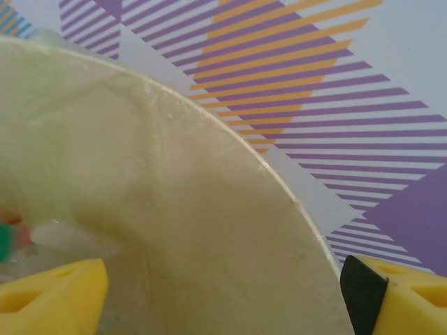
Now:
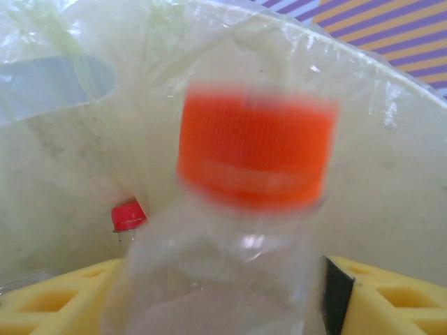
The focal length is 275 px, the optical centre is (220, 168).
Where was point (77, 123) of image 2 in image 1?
out of view
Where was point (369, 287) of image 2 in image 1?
on the gripper
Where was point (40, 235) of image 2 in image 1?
out of view
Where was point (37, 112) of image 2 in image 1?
out of view
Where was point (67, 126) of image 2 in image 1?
out of view
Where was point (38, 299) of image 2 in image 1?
on the gripper
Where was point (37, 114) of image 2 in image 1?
out of view
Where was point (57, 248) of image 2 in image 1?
out of view
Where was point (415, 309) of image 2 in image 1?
on the gripper
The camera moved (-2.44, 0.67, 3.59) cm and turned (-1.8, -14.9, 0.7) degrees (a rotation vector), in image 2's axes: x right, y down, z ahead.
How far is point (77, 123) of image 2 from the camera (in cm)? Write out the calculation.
In image 1: out of view, so can't triangulate
Depth by eye ~ 15.0 cm
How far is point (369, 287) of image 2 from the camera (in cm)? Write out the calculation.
In image 1: it moves with the camera, so can't triangulate
Depth by eye ~ 6.8 cm
